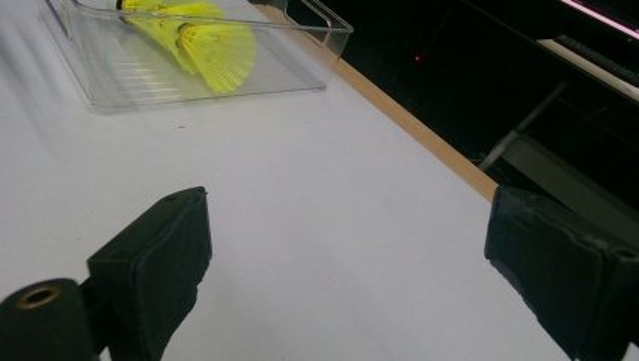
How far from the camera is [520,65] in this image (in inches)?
53.18

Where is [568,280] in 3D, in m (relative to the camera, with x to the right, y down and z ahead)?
(0.052, 0.021, 0.068)

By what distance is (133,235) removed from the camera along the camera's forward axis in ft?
0.221

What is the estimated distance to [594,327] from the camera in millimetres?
62

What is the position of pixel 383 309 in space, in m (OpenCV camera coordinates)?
(0.043, 0.086, 0.219)

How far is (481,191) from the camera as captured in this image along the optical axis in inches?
15.44

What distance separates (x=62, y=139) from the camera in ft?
0.719

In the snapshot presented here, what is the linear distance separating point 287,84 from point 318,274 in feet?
0.722

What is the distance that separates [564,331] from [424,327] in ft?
0.548

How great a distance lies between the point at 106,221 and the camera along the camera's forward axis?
19.1 cm

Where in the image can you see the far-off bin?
(332, 29)

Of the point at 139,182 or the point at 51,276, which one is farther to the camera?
the point at 139,182

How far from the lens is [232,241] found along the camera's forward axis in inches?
8.36

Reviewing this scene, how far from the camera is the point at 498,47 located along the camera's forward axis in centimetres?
137.3

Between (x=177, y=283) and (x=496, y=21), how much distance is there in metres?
1.132

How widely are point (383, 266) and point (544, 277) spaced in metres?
0.175

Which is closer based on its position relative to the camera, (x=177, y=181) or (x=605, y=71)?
(x=177, y=181)

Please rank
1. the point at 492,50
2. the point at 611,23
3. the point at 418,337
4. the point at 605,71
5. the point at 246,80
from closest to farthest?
1. the point at 418,337
2. the point at 246,80
3. the point at 605,71
4. the point at 611,23
5. the point at 492,50
